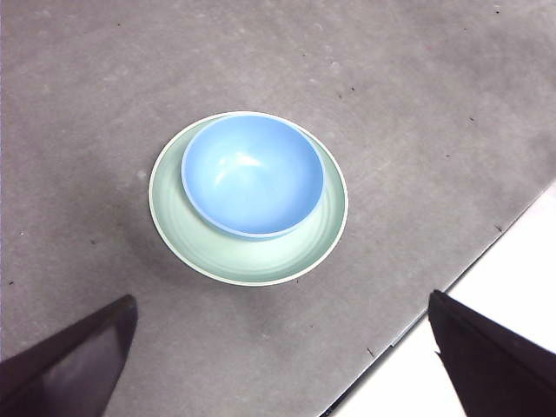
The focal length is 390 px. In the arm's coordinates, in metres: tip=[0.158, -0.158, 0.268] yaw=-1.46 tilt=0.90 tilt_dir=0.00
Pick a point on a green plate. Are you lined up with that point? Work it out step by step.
Green plate: pixel (227, 258)
Spot straight below the gripper: (246, 394)
Gap right in the image ~ -0.024 m
Gap up in the image ~ 0.115 m
Image right, in the arm's axes = (cos(yaw), sin(yaw)) = (cos(-1.46), sin(-1.46)) = (0.111, -0.994)
Image up, in the arm's axes = (-sin(yaw), cos(yaw)) = (0.994, 0.111)
Move = gap right * image right + gap up * image up = -0.024 * (0.111, -0.994) + 0.115 * (0.994, 0.111) = (0.112, 0.037) m
Goal = tip + move = (0.158, -0.158) + (0.112, 0.037) = (0.270, -0.121) m
Distance to move = sqrt(0.112**2 + 0.037**2) = 0.118 m
Lined up (within 0.02 m)? 0.118 >= 0.02, so no
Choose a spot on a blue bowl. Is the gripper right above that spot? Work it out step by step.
Blue bowl: pixel (254, 171)
Spot straight below the gripper: (246, 394)
Gap right in the image ~ -0.002 m
Gap up in the image ~ 0.220 m
Image right, in the arm's axes = (cos(yaw), sin(yaw)) = (cos(-1.46), sin(-1.46)) = (0.111, -0.994)
Image up, in the arm's axes = (-sin(yaw), cos(yaw)) = (0.994, 0.111)
Move = gap right * image right + gap up * image up = -0.002 * (0.111, -0.994) + 0.220 * (0.994, 0.111) = (0.218, 0.026) m
Goal = tip + move = (0.158, -0.158) + (0.218, 0.026) = (0.376, -0.132) m
Distance to move = sqrt(0.218**2 + 0.026**2) = 0.220 m
Lined up (within 0.02 m)? 0.220 >= 0.02, so no
